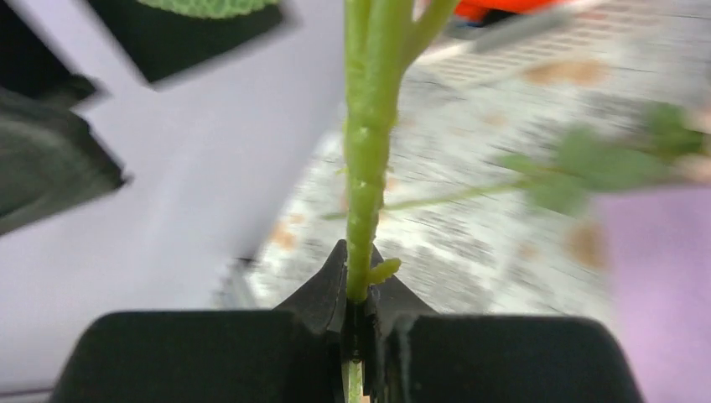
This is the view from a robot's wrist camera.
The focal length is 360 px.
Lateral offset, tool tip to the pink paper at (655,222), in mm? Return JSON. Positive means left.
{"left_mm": -223}

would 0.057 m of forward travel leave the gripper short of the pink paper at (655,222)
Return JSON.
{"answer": true}

